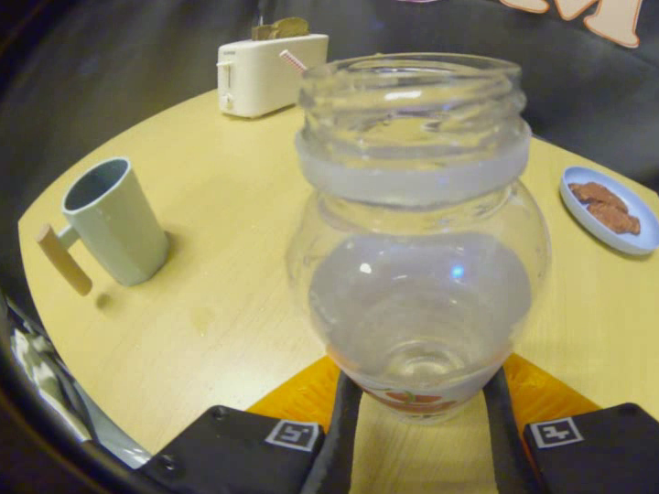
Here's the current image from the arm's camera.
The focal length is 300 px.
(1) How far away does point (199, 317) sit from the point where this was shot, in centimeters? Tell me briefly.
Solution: From where the picture was taken, point (199, 317) is about 24.9 cm away.
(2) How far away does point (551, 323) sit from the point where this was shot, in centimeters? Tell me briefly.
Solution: From where the picture was taken, point (551, 323) is about 21.4 cm away.
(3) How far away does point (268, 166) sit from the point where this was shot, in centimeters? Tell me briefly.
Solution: From where the picture was taken, point (268, 166) is about 40.9 cm away.
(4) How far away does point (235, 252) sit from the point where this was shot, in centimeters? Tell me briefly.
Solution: From where the picture was taken, point (235, 252) is about 30.1 cm away.
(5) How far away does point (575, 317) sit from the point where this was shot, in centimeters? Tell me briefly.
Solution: From where the picture was taken, point (575, 317) is about 21.3 cm away.
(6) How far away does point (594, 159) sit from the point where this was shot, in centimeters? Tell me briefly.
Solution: From where the picture was taken, point (594, 159) is about 47.5 cm away.
